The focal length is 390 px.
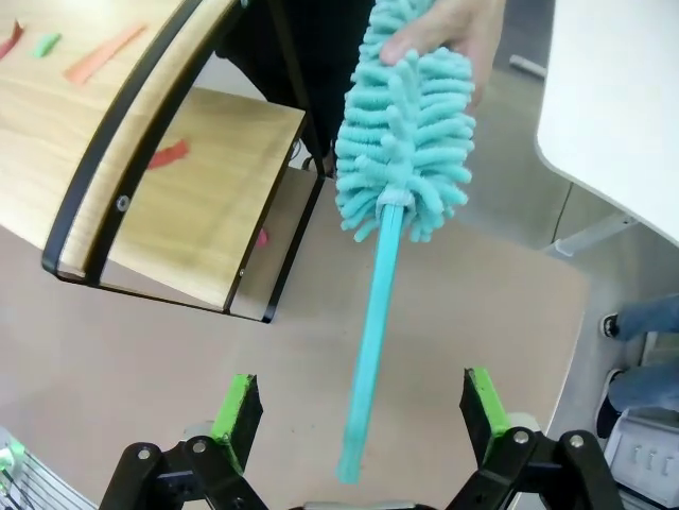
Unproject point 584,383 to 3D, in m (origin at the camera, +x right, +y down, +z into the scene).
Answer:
(0.953, 0.435, 1.176)

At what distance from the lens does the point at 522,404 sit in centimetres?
40.9

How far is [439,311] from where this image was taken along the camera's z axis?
45.1cm

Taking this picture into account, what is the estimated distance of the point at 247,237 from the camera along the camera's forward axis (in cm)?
33.5

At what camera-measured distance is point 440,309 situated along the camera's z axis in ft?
1.479

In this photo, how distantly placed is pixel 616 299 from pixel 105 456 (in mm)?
1643

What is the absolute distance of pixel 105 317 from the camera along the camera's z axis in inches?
20.89

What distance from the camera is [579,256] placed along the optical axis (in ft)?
4.128

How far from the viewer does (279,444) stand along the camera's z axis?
0.454m

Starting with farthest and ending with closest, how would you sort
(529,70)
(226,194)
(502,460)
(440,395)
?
(529,70)
(440,395)
(226,194)
(502,460)

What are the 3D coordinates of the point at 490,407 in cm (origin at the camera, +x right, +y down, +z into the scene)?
(5.1, 4.5, 11.0)

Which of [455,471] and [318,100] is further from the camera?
[318,100]

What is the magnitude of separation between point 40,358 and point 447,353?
0.667m

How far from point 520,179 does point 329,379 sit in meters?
1.220

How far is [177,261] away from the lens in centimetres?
34.6

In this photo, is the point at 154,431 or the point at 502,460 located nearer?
the point at 502,460

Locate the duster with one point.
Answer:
(408, 139)

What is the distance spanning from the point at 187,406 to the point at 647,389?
125.9 centimetres
